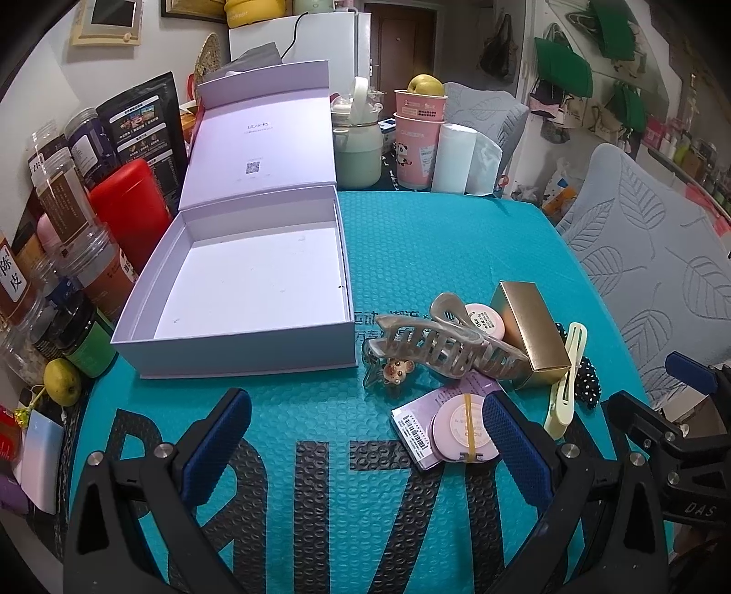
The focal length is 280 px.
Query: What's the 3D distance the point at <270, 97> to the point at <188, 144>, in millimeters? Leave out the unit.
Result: 155
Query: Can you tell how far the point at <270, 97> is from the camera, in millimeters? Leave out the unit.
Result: 350
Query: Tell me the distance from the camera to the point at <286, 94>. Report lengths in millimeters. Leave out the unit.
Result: 353
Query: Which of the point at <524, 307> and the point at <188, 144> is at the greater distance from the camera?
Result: point at <188, 144>
